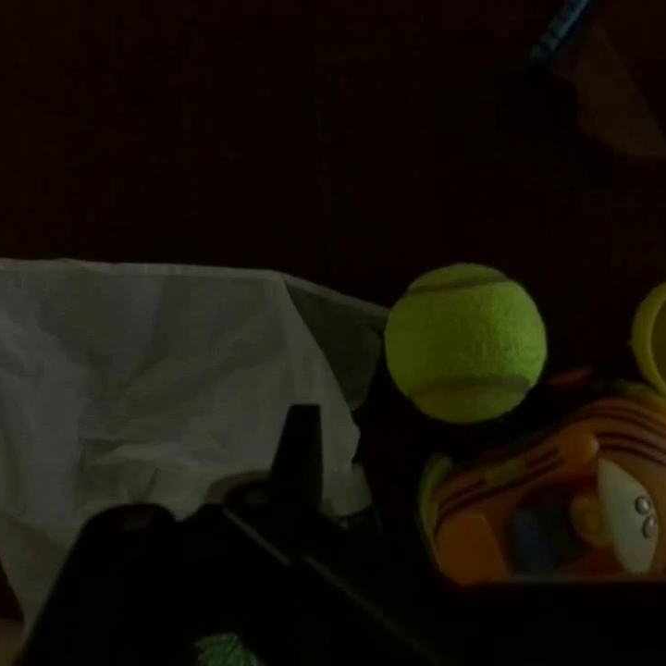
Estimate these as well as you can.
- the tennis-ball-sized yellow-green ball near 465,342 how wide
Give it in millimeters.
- about 61 mm
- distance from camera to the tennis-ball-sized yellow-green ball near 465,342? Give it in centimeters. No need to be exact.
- about 25 cm
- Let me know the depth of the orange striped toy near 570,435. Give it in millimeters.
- about 265 mm
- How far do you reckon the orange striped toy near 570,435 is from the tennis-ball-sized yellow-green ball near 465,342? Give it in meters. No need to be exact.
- about 0.06 m
